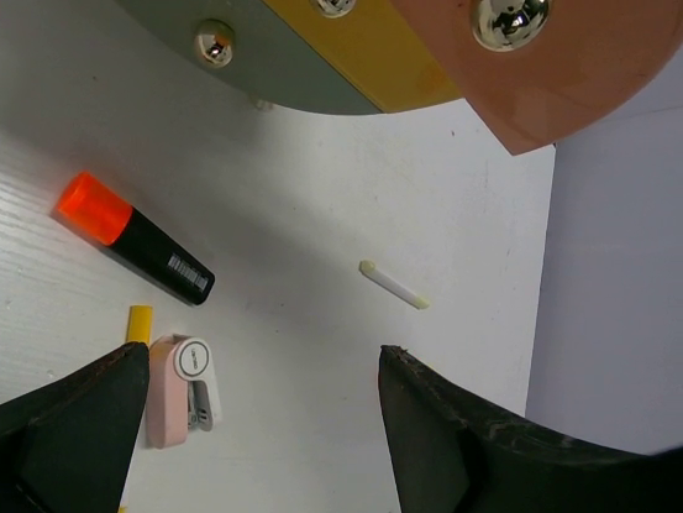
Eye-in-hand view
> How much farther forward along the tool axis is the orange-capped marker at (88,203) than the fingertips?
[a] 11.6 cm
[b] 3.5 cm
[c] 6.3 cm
a
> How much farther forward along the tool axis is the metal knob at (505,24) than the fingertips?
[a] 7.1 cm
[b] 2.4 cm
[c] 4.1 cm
a
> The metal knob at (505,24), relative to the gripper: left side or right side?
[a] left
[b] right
b
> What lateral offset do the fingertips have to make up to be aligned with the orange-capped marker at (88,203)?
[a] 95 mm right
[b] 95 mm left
b
